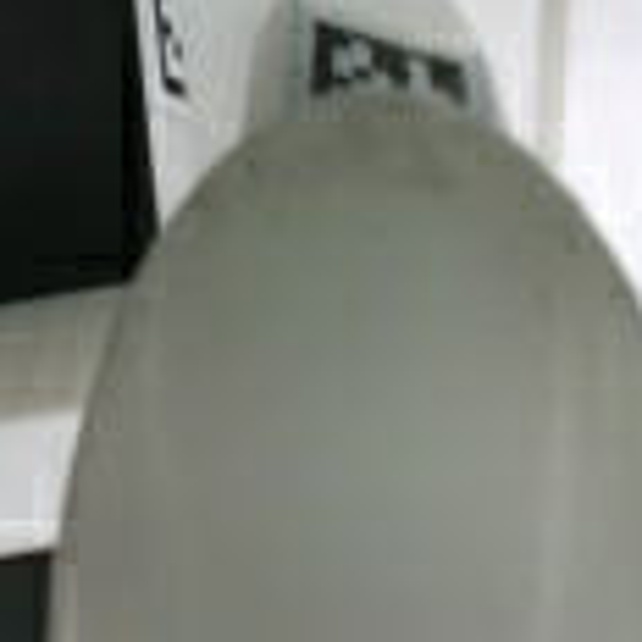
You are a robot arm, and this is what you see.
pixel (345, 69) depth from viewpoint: 13.2 centimeters
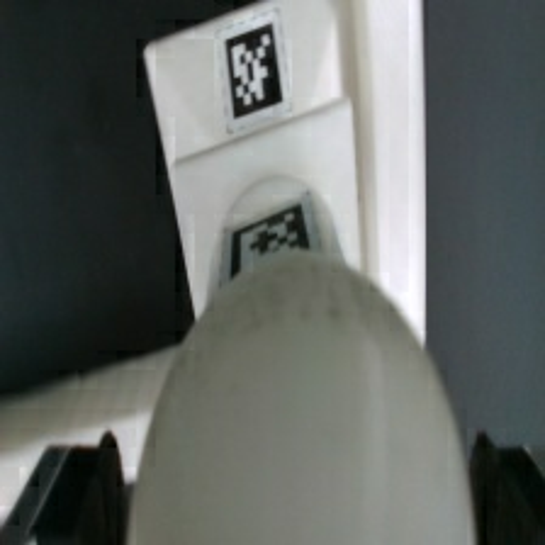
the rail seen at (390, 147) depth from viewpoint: 15.7 centimeters
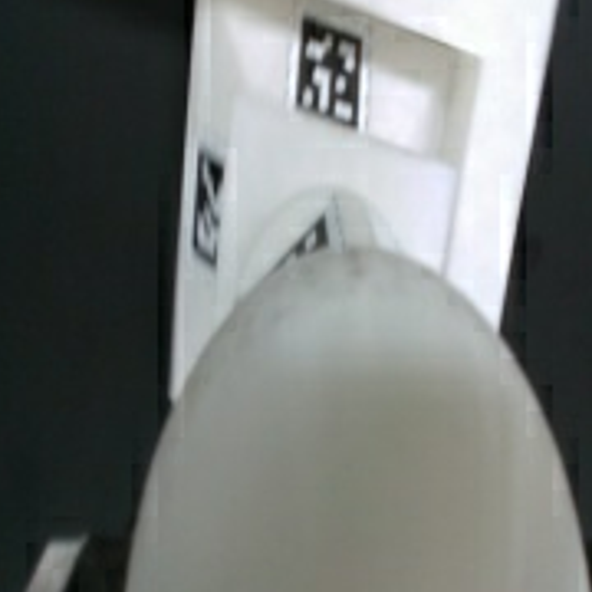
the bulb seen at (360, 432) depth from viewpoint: 6.5 centimeters
